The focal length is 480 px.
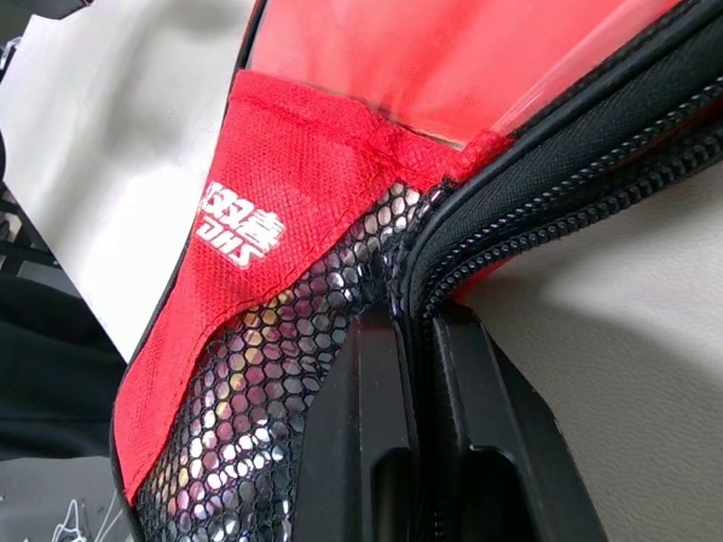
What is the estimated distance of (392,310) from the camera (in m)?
0.09

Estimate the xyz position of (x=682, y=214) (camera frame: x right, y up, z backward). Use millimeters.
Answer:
(53, 9, -79)

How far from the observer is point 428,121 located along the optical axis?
0.354ft

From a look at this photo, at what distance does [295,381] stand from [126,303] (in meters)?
0.13

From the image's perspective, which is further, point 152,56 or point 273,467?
point 152,56

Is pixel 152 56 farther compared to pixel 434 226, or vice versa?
pixel 152 56

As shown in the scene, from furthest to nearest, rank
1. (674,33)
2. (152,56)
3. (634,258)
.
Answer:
(152,56), (634,258), (674,33)

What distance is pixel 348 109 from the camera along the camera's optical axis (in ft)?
0.37

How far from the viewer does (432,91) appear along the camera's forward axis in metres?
0.11

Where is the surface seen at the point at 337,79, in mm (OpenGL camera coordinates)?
(-6, 49, -123)

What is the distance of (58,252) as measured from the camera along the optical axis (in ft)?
0.84

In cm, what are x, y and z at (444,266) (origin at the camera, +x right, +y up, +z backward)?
(1.4, 0.1, -8.1)

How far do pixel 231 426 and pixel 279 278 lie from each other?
3.3cm

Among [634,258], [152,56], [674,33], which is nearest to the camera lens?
[674,33]

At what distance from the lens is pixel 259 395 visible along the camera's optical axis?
0.10m

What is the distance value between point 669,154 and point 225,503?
0.10 meters

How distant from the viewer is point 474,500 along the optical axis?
2.44 inches

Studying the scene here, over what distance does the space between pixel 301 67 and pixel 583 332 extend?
101 mm

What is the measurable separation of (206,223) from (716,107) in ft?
0.35

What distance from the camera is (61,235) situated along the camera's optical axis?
25.8 centimetres

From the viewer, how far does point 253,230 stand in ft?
0.37

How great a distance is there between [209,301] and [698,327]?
0.10 meters

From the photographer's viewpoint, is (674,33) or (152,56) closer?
(674,33)
